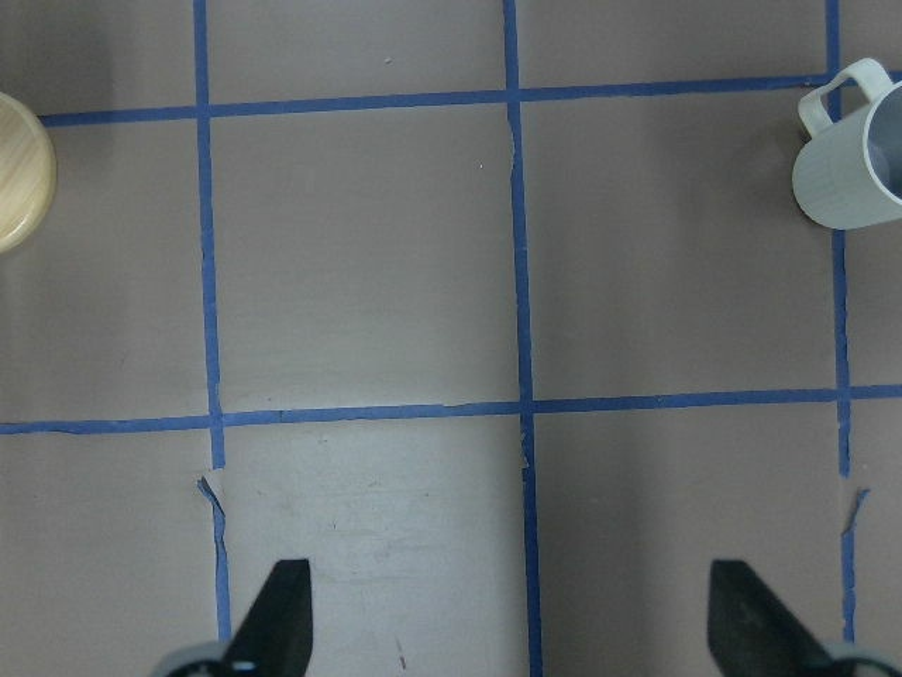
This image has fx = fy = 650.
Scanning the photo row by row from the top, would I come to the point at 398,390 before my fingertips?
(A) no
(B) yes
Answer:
B
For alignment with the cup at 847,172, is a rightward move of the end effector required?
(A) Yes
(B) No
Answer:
A
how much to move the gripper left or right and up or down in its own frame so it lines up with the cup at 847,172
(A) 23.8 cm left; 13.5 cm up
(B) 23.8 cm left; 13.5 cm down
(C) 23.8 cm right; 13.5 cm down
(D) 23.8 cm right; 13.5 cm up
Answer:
D
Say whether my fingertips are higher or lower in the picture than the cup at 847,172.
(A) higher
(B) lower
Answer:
B
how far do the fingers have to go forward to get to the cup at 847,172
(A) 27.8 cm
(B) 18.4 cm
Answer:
A
